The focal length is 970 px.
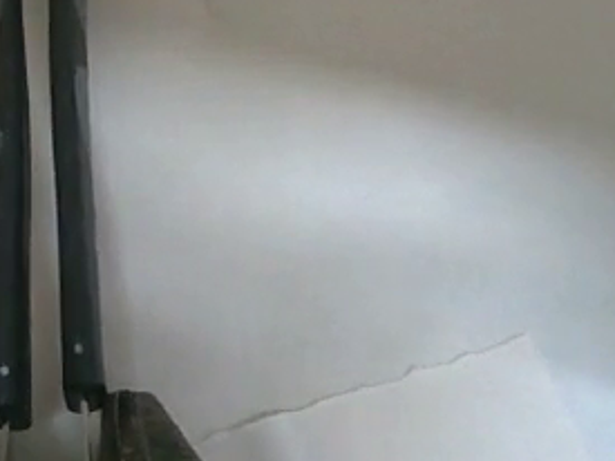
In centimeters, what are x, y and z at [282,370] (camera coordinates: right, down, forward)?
(-0.4, 2.2, 15.4)

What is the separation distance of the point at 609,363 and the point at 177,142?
7.7 cm

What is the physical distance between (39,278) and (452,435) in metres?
0.069

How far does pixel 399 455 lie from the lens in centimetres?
15.0

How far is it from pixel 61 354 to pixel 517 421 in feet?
0.232

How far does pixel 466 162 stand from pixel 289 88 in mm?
32

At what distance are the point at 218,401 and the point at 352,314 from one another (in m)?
0.026

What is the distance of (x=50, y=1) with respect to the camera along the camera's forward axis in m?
0.172

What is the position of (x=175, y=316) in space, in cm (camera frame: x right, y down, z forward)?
(-2.2, 1.4, 15.6)

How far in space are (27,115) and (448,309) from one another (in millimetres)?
78

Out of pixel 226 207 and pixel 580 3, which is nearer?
pixel 226 207

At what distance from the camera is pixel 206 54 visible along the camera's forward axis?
0.177 meters

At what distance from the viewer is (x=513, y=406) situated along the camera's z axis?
155 mm

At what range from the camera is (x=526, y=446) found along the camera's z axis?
0.152 m

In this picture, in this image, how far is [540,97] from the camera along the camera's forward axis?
17.7 centimetres

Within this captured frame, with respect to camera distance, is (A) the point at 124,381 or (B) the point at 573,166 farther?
(B) the point at 573,166

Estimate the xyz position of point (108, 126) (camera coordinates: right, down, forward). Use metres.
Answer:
(-0.035, -0.018, 0.169)

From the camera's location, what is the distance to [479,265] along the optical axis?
0.164 m

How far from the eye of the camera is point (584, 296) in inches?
6.43

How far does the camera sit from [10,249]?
15.4cm
